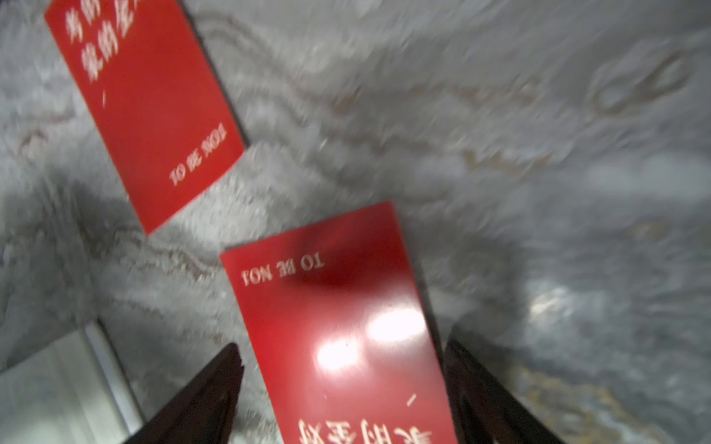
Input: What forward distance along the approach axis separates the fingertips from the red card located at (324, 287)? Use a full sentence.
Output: Projected onto the approach axis, the distance from the fingertips to the red card located at (324, 287) comes to 2.5 centimeters.
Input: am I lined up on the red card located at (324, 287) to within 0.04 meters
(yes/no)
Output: yes
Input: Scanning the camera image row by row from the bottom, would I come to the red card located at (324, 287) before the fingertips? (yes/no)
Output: No.
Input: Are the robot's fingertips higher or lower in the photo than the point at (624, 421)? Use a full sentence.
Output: In the photo, the robot's fingertips appear higher than the point at (624, 421).
